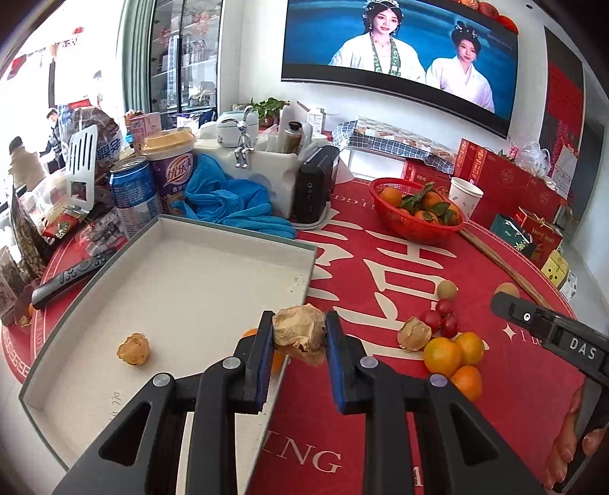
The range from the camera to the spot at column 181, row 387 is 0.07 meters.
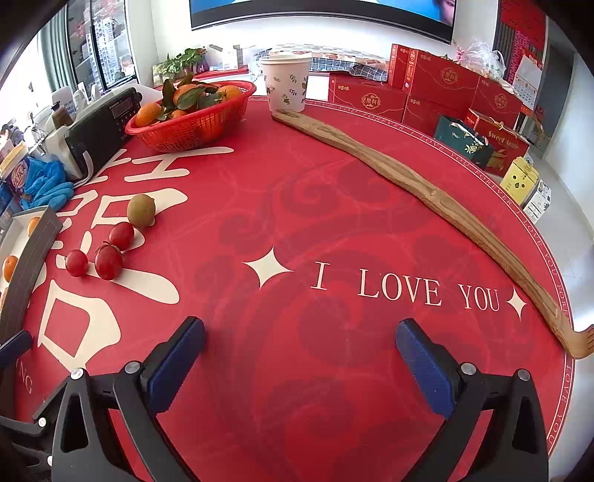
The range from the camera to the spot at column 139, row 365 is 0.06 meters.
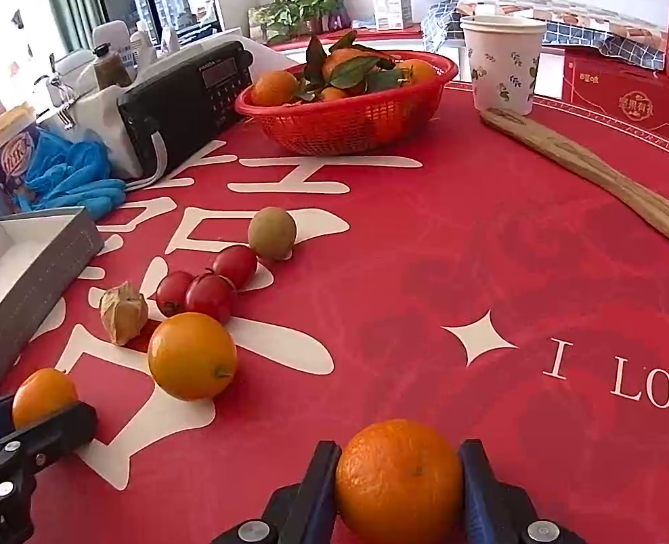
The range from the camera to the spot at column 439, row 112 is 0.34 meters.
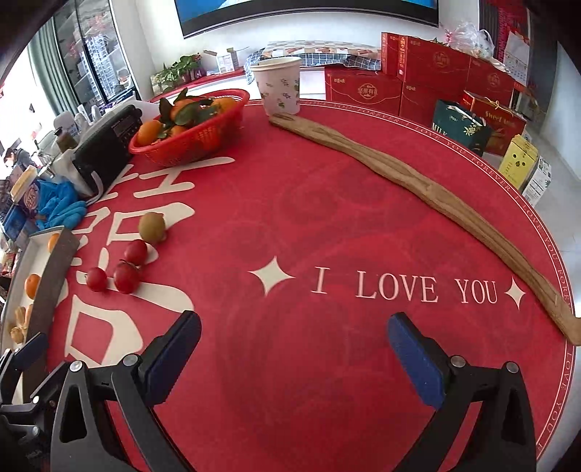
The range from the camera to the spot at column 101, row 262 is 0.17 meters.
